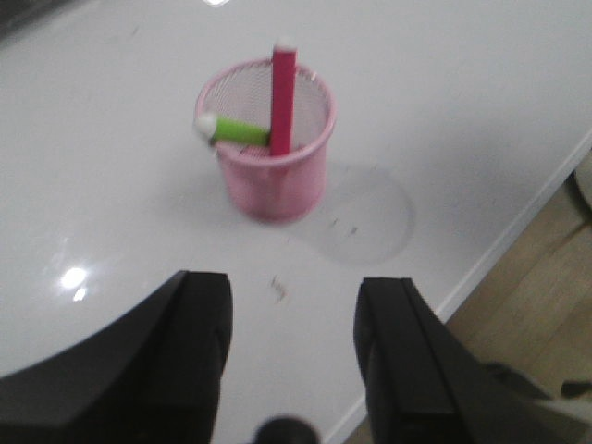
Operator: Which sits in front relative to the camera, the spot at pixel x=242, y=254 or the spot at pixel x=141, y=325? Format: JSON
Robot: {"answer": "spot at pixel x=141, y=325"}
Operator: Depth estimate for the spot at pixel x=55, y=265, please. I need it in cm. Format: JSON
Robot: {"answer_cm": 35}
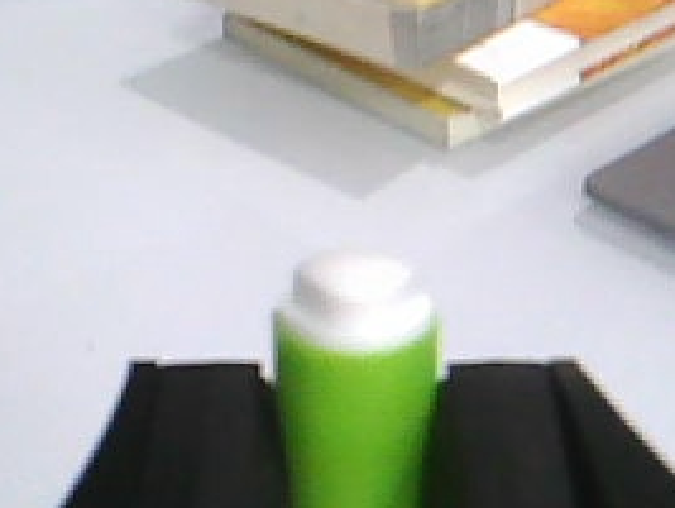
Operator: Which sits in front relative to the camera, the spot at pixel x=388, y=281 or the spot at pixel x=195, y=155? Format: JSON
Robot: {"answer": "spot at pixel x=388, y=281"}
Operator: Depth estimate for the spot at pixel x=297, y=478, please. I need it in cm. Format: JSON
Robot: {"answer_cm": 11}
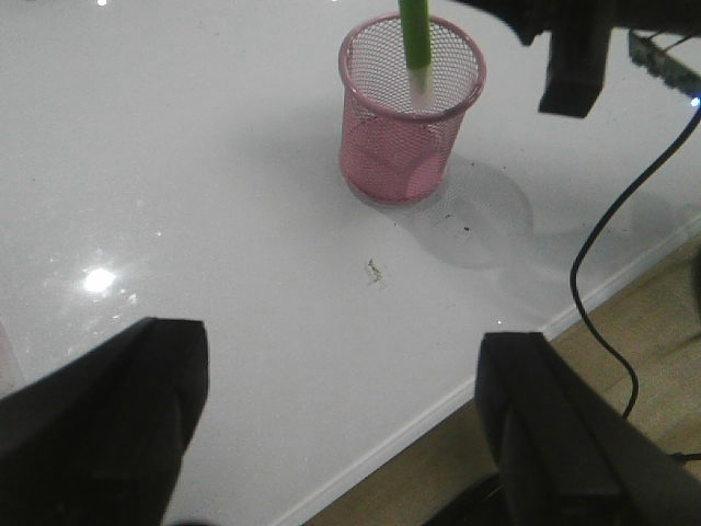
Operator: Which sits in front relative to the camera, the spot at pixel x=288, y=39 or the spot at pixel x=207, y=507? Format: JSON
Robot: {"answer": "spot at pixel x=207, y=507"}
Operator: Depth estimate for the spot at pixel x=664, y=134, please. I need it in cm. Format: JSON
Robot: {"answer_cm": 44}
